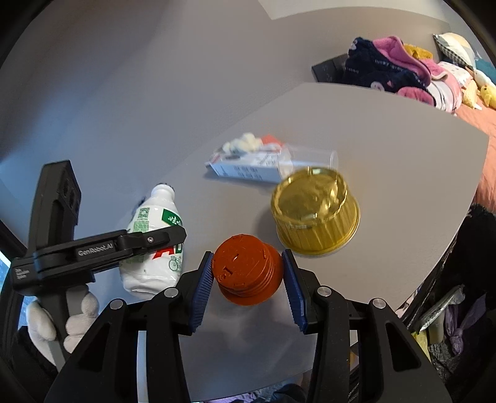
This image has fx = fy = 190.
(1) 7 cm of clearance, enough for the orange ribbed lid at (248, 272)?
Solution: Yes
